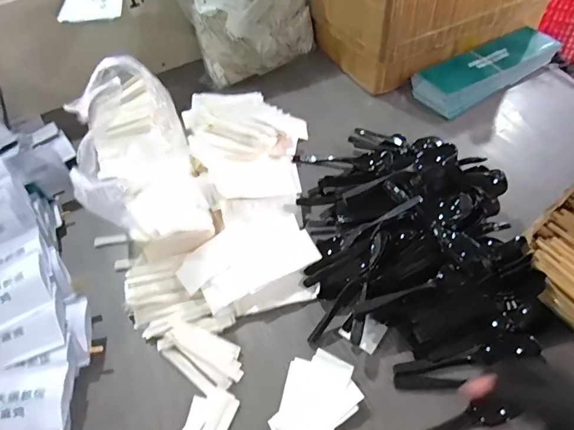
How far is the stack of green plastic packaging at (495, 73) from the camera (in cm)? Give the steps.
Opposite edges: (419, 102), (556, 40)
Physical size ~ 27.4 cm
Apparent size = sqrt((556 - 419)**2 + (102 - 40)**2) = 150 px
Focal length ~ 420 px
Distance = focal length * physical size / apparent size = 420 * 27.4 / 150 = 76.7 cm
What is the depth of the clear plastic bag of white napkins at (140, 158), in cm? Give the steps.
Opposite edges: (101, 60), (166, 257)
Physical size ~ 27.2 cm
Apparent size = sqrt((166 - 101)**2 + (257 - 60)**2) = 207 px
Distance = focal length * physical size / apparent size = 420 * 27.2 / 207 = 55.2 cm
